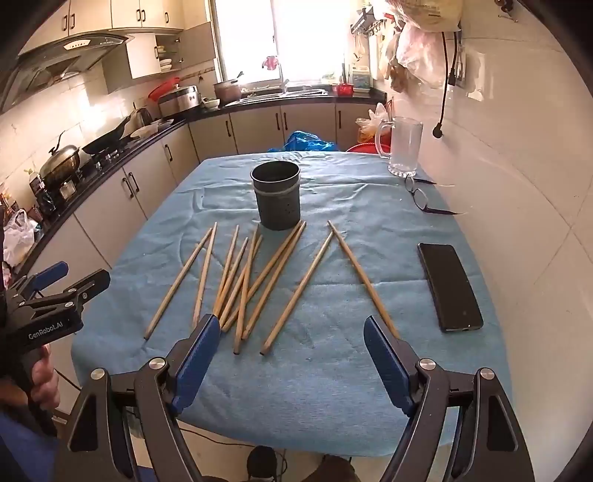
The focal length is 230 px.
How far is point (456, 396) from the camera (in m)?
0.056
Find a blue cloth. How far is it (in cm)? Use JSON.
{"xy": [315, 394], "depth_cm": 20.8}
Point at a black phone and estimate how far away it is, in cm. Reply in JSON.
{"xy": [458, 312], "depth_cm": 24.3}
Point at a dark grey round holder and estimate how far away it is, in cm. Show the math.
Position in the image: (281, 190)
Edges: (255, 195), (299, 195)
Span in the image = 299 - 255 = 44 px
Real span ≈ 7.1 cm
Depth = focal length · real span / span in the image = 230 · 7.1 / 44 = 37.1 cm
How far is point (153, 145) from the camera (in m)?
1.076
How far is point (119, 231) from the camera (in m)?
0.913
